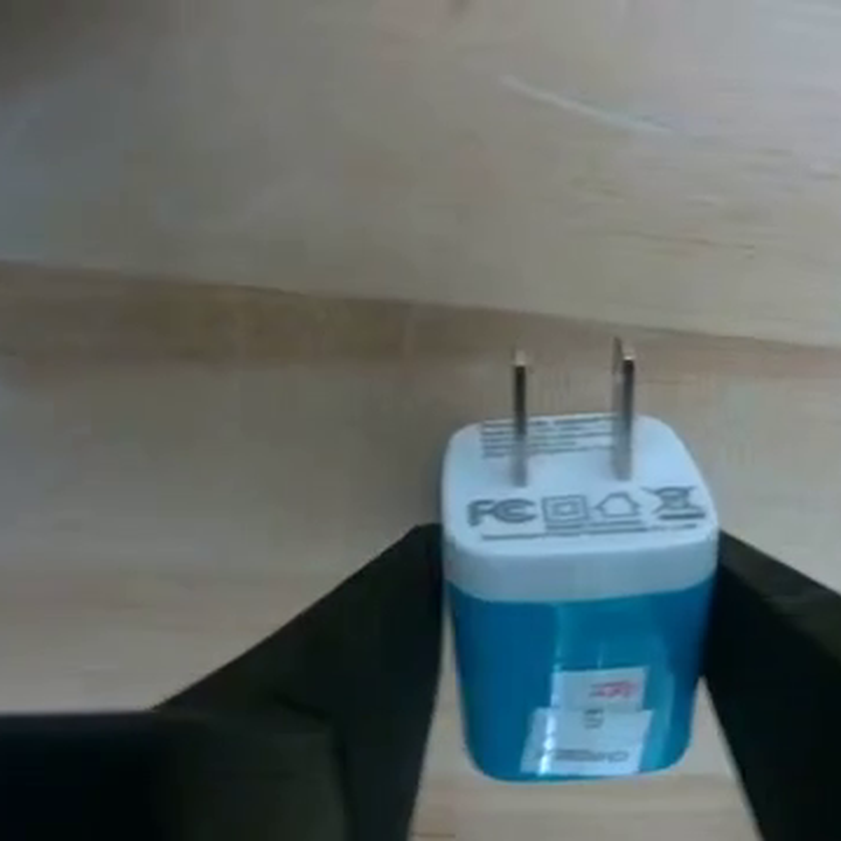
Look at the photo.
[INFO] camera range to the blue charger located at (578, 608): 0.087 m.
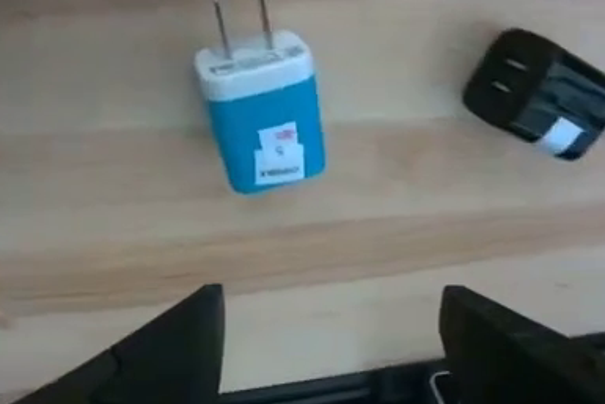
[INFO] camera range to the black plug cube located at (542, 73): 0.162 m.
